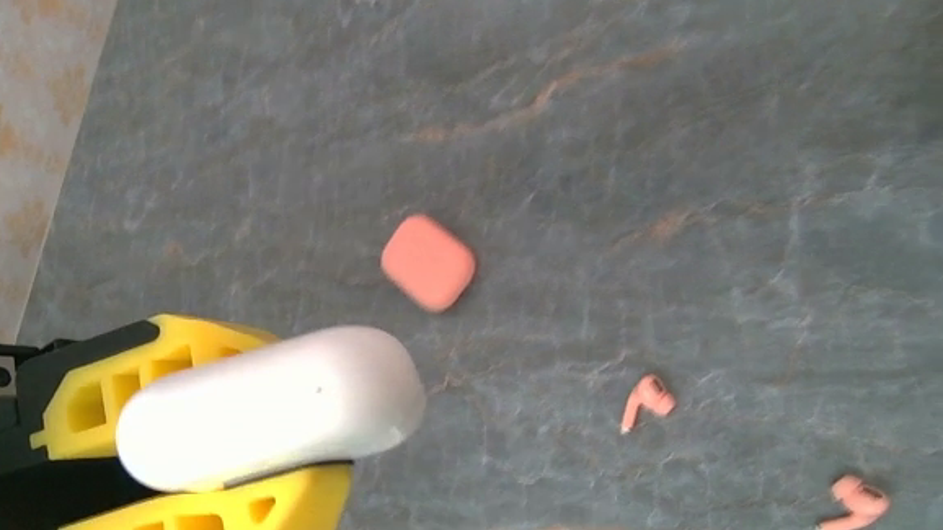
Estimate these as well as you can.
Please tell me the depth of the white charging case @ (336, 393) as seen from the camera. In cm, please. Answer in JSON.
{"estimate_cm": 11.4}
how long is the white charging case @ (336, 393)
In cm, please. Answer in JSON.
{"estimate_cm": 5.9}
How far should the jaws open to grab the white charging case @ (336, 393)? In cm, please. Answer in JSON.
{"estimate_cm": 2.3}
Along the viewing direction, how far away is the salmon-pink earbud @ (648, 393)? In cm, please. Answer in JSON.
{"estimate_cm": 32.6}
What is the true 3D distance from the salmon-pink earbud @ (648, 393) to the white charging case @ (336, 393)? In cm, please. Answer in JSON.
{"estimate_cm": 24.7}
